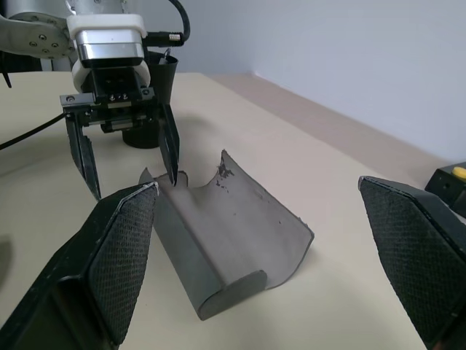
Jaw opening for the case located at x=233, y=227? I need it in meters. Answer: roughly 0.119m
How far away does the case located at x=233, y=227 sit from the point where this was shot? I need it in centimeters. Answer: Roughly 29.2cm.
